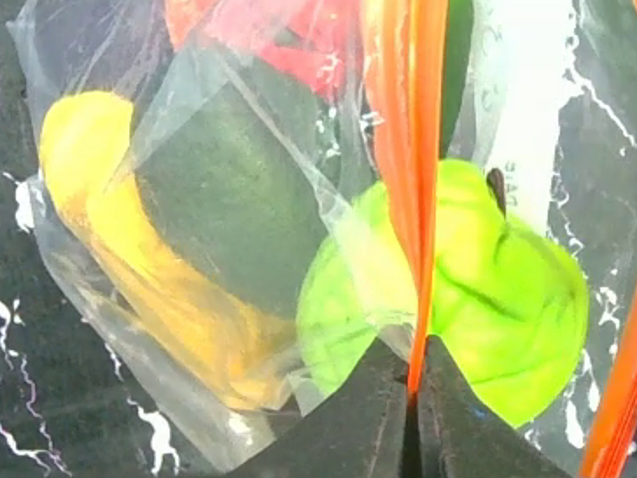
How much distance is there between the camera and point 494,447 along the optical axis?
0.282 ft

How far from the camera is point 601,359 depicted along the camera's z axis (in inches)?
14.56

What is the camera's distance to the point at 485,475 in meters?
0.078

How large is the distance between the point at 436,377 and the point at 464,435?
0.082 feet

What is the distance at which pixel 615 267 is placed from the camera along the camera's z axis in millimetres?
371

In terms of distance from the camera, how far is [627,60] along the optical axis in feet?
1.220

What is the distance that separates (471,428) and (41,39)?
0.930 ft

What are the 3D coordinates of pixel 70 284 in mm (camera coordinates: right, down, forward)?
(-100, 19, 327)

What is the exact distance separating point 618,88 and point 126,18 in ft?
0.771

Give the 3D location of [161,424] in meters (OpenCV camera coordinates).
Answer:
(-0.066, 0.080, 0.335)

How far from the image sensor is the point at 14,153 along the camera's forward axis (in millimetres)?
323

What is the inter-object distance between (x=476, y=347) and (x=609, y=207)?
0.829ft

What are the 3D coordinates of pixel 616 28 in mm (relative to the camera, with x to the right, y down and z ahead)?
(151, -107, 369)

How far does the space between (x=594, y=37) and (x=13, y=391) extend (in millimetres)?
311

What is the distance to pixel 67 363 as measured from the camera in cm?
32.8

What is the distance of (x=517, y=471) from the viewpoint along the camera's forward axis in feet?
0.257

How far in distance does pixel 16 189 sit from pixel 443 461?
0.280 meters

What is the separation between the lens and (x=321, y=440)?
90mm
